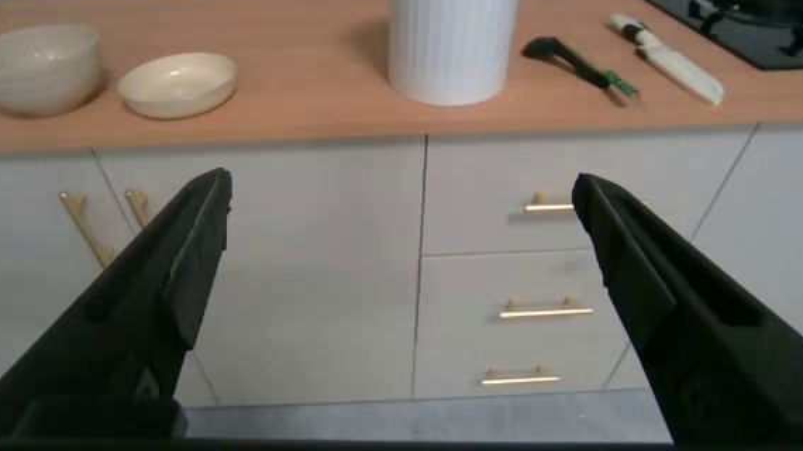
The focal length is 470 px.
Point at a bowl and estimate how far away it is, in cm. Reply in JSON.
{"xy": [181, 85], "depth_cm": 57.0}
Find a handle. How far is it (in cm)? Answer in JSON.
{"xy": [73, 199], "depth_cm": 56.8}
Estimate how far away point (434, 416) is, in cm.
100.1
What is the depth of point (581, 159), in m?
0.559
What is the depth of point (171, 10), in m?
0.792
